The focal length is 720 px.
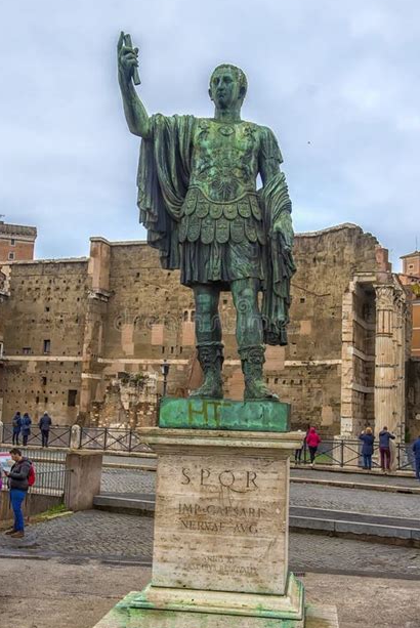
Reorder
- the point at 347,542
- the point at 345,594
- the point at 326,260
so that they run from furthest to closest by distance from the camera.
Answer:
1. the point at 326,260
2. the point at 347,542
3. the point at 345,594

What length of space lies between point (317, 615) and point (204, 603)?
86 cm

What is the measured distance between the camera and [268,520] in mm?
4181

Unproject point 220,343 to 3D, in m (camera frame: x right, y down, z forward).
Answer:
(0.07, 0.20, 4.89)

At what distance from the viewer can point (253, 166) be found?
4.83 meters

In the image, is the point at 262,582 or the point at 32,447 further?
the point at 32,447

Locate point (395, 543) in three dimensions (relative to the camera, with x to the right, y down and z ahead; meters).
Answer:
(2.47, 3.05, 9.64)

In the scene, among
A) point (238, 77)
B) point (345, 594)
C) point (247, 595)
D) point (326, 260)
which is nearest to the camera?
point (247, 595)

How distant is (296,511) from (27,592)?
611 centimetres

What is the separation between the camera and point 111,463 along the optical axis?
19.4 metres

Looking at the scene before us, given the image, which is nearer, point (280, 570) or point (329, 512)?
point (280, 570)

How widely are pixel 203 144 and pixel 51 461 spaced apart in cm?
1391

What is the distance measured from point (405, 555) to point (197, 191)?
6159 mm

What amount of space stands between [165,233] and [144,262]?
33314mm

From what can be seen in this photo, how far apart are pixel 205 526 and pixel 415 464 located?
16561 millimetres

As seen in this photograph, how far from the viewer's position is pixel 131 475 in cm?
1679

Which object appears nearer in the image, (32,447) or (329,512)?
(329,512)

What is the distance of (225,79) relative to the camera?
4.90m

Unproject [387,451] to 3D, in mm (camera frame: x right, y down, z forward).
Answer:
(4815, 3719, 19655)

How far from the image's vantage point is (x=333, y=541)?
980cm

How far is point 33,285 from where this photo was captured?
40.2 metres

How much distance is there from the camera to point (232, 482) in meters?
4.24

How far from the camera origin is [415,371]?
35944 mm
